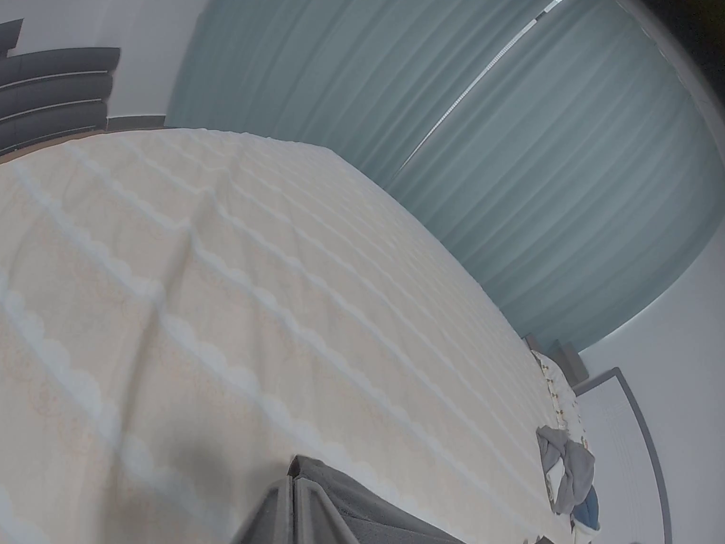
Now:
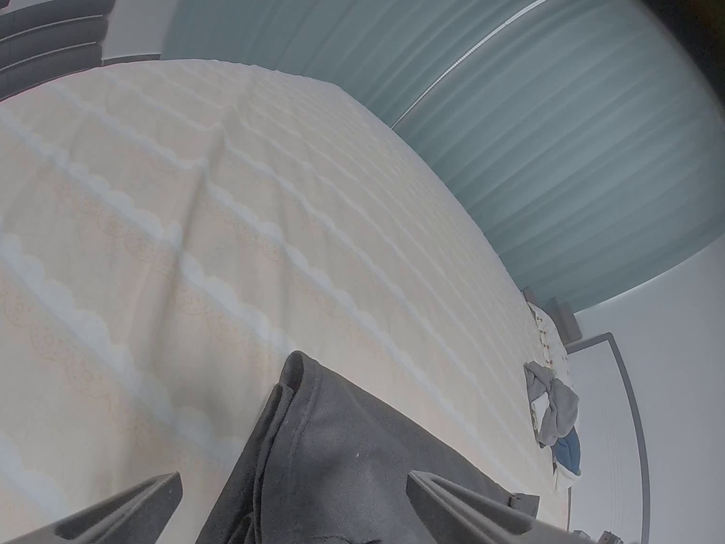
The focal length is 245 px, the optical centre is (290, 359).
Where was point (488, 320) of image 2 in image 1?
[498, 399]
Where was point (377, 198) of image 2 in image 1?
[376, 287]
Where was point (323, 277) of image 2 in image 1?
[309, 431]
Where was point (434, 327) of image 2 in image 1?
[442, 445]
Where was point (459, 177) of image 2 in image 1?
[454, 233]
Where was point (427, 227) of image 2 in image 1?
[430, 307]
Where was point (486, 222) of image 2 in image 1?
[484, 275]
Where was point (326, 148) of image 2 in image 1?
[318, 231]
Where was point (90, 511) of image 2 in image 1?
on the gripper
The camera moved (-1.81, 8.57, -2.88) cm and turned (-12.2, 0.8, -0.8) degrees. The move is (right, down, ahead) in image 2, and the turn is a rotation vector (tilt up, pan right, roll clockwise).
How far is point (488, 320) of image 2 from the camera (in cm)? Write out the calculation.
Same point in image 1: (498, 399)
Lens distortion: too large to triangulate
Depth by eye ≈ 43.9 cm
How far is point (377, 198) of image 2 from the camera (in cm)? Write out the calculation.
Same point in image 1: (376, 287)
Lens distortion: too large to triangulate
Depth by eye ≈ 33.4 cm
